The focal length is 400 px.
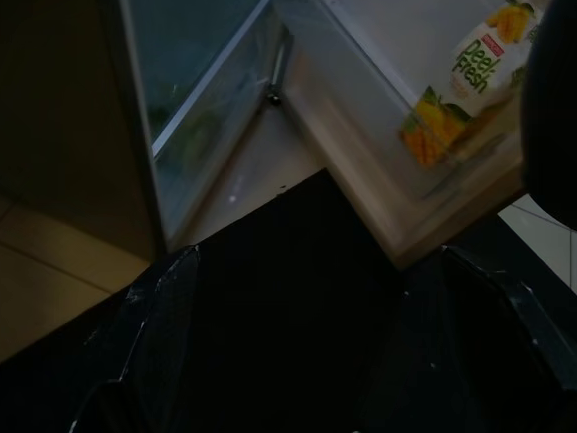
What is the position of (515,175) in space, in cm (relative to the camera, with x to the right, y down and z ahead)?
(27.1, -4.9, 46.9)

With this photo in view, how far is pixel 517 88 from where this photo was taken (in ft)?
1.359

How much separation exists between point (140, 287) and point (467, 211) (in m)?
0.549

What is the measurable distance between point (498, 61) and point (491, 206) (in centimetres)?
19.2

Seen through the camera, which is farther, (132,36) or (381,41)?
(381,41)

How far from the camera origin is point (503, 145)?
0.459 m

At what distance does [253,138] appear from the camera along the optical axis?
2.832 ft

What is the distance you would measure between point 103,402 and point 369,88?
24.26 inches

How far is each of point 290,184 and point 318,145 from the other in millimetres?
102

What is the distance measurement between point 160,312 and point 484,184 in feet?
1.683

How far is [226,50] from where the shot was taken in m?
0.616

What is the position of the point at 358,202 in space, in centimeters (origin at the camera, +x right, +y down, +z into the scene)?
(14.2, -2.8, 80.0)

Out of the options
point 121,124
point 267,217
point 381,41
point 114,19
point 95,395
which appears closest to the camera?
point 95,395

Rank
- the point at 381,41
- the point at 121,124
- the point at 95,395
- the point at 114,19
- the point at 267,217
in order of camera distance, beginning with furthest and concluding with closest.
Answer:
the point at 267,217
the point at 381,41
the point at 121,124
the point at 114,19
the point at 95,395

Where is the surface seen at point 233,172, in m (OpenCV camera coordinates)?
(-0.112, -0.091, 0.823)

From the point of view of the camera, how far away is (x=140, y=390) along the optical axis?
0.067 m

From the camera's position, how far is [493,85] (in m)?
0.424

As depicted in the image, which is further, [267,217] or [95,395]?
[267,217]

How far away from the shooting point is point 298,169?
853mm

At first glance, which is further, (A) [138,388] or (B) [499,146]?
(B) [499,146]

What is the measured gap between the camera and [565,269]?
89.6cm

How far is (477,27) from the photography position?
42.0 centimetres

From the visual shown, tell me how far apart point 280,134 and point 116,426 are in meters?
0.846
